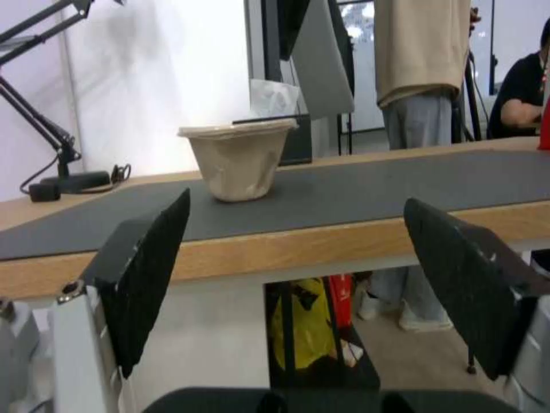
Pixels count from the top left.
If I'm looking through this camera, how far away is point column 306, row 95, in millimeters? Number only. 2211
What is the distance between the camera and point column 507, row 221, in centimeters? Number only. 22.9
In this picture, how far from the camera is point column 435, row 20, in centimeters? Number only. 109.7
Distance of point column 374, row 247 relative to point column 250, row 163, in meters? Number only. 0.149
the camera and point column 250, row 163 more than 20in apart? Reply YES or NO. NO
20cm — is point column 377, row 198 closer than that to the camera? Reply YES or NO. NO
